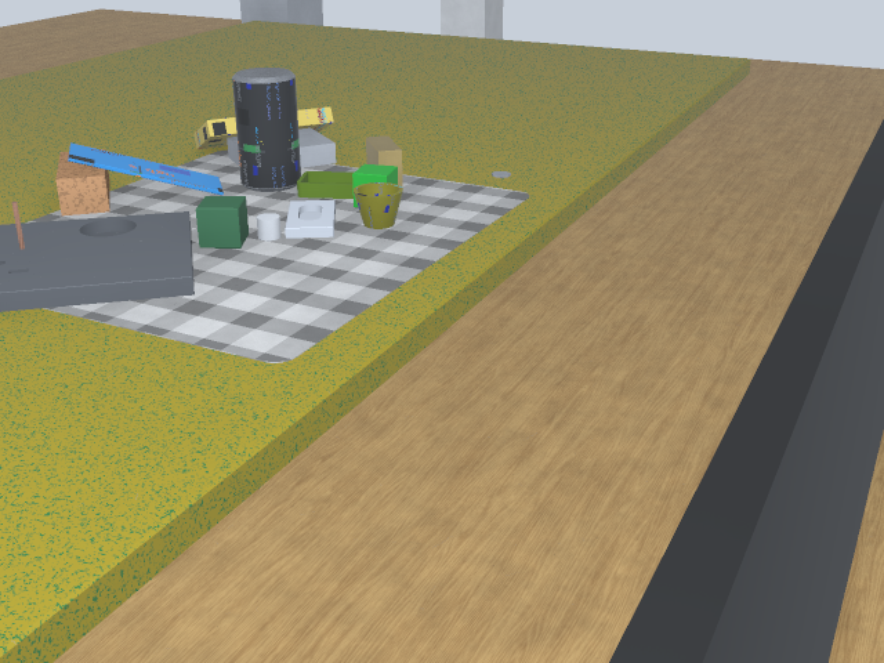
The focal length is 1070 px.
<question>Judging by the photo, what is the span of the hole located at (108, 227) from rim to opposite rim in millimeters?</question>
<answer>51</answer>
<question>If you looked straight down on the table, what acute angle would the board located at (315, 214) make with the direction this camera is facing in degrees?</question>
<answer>4</answer>
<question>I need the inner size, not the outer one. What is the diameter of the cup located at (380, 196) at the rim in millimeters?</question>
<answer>41</answer>
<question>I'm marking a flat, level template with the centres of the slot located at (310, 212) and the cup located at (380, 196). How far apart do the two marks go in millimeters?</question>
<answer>69</answer>
